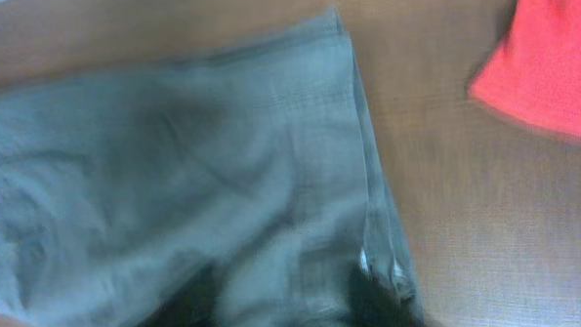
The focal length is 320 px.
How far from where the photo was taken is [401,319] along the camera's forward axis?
0.061 m

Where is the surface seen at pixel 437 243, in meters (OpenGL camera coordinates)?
(0.098, -0.053, -0.214)

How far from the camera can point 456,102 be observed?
8.31 inches

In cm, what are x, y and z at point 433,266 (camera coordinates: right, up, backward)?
(9.5, -6.9, -21.4)

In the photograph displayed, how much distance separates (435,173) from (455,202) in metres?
0.023

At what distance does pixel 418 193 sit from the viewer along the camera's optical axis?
0.217 metres

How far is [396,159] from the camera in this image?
22.1cm

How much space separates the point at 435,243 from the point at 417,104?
9.4cm

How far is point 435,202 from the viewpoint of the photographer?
215 millimetres

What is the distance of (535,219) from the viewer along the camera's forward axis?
0.659ft

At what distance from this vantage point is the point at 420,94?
8.50 inches

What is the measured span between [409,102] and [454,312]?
0.467ft

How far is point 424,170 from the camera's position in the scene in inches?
8.53

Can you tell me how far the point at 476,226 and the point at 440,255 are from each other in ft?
0.095

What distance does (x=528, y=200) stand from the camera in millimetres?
202

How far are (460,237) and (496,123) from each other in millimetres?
78

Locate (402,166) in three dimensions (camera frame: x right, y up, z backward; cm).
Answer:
(7.7, -0.2, -22.0)
